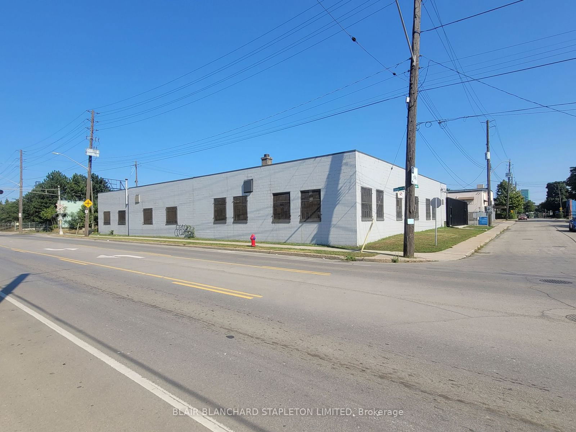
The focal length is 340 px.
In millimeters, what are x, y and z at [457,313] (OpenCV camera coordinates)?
(3183, 1823, 6344)

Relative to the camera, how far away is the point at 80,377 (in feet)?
13.3

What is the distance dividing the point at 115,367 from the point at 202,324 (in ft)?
5.75

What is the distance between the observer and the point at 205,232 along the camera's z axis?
29266 millimetres

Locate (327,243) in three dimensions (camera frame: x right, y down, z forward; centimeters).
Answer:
(250, 173, 2122)

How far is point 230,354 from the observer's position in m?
4.61

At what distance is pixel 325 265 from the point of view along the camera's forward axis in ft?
44.4

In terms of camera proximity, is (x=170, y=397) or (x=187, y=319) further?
(x=187, y=319)

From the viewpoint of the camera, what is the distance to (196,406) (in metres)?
3.36

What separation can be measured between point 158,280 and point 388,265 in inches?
331

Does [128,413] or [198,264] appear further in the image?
[198,264]

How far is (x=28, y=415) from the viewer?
3314 mm

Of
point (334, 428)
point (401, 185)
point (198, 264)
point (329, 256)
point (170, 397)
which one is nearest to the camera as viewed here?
point (334, 428)

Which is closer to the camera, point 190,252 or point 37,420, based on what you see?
point 37,420

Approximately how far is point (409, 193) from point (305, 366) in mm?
12498

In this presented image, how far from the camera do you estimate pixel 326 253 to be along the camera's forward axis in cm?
1677

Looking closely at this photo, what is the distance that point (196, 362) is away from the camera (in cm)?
434

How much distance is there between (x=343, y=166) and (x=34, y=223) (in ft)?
244

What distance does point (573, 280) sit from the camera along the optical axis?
9.48 meters

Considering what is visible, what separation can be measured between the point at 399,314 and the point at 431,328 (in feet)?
2.79

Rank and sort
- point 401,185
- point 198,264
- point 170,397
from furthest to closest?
point 401,185 → point 198,264 → point 170,397

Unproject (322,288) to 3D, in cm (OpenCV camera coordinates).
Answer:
(88, 185, 859)

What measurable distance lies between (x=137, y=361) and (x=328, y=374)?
249 centimetres
